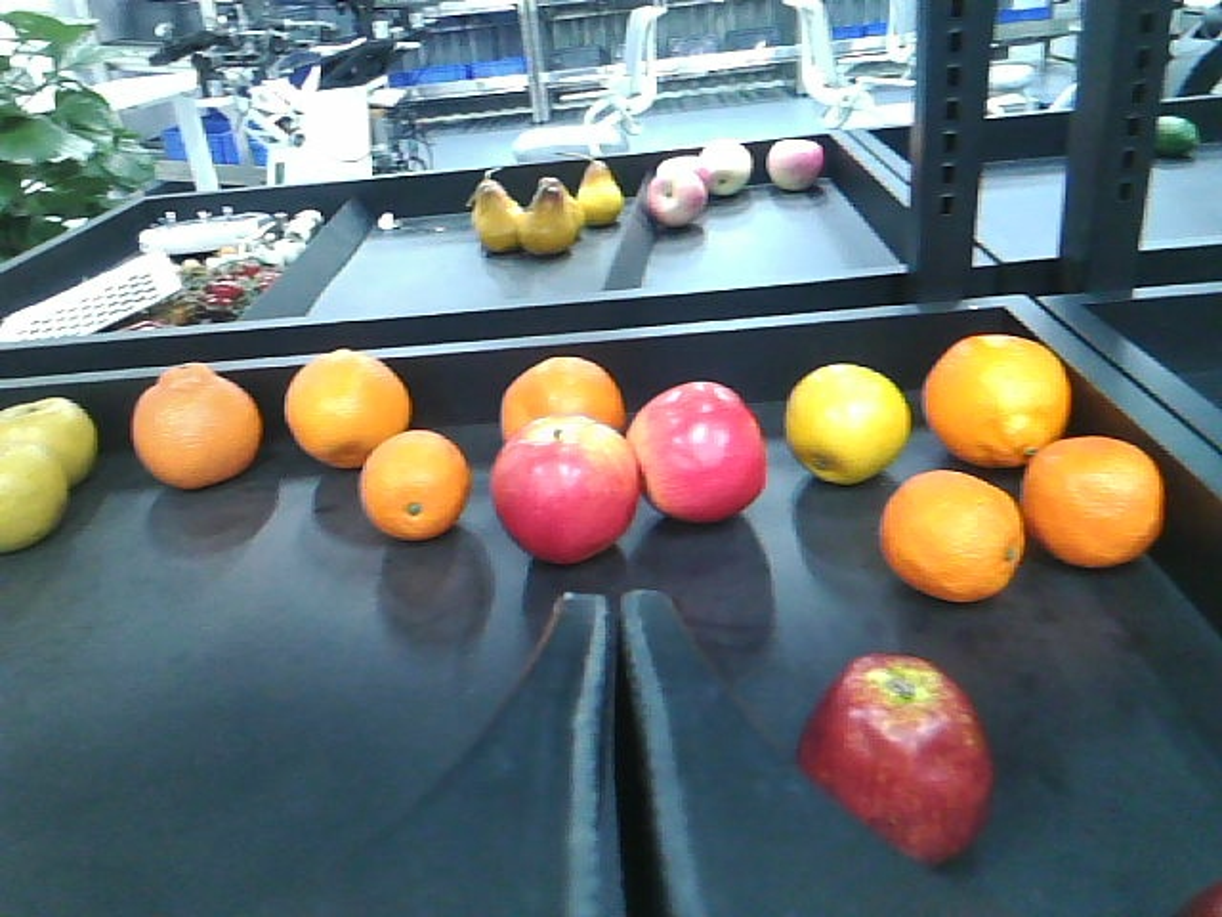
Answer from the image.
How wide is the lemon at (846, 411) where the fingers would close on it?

80 mm.

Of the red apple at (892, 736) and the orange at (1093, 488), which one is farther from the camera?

The orange.

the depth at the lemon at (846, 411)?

629 mm.

